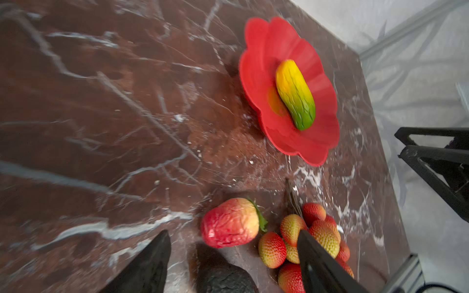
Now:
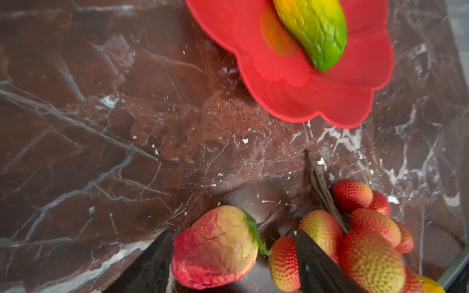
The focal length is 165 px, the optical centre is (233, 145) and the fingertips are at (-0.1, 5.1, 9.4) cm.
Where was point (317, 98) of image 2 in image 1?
[296, 145]
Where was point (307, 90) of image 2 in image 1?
[290, 139]
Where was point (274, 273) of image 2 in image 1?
[264, 251]
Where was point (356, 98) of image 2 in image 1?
[318, 150]
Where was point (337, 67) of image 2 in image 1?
[308, 131]
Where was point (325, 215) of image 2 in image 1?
[298, 217]
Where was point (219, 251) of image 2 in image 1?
[241, 218]
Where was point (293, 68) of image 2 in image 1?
[283, 124]
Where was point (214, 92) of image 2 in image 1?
[237, 127]
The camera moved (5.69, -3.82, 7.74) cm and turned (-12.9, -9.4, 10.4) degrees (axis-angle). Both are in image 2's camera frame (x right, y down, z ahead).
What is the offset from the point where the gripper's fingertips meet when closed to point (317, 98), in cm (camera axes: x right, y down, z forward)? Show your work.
In image 1: (296, 145)
Lens distortion: small
Corrected for the turn = (296, 145) rotated by (12.9, 9.4, -10.4) degrees = (328, 90)
Shift in x = 328 - 317 = 11 px
Pixels from centre = 328 - 233 = 95 px
Depth = (focal length * move right - pixels from centre * move ahead) / shift = (165 * 5.69 - 95 * 7.74) / 11 = (938.85 - 735.3) / 11 = 203.55 / 11 = 18.5 cm
Right of the camera ~ 9.5 cm
Down from the camera ~ -5.0 cm
Offset = (right, down, depth) - fingertips = (9.5, -5.0, 18.5) - (-0.1, 5.1, 9.4) = (9.6, -10.1, 9.1) cm
If I closed now, would that point be between the fingertips? no
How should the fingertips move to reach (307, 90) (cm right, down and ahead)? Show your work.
In image 1: (290, 139)
Lens distortion: small
Corrected for the turn = (290, 139) rotated by (12.9, 9.4, -10.4) degrees = (320, 85)
Shift in x = 320 - 307 = 13 px
Pixels from centre = 320 - 233 = 87 px
Depth = (focal length * move right - pixels from centre * move ahead) / shift = (165 * 5.69 - 87 * 7.74) / 13 = (938.85 - 673.38) / 13 = 265.47 / 13 = 20.4 cm
Right of the camera ~ 9.2 cm
Down from the camera ~ -6.4 cm
Offset = (right, down, depth) - fingertips = (9.2, -6.4, 20.4) - (-0.1, 5.1, 9.4) = (9.3, -11.5, 11.0) cm
If I closed now, would that point be between the fingertips? no
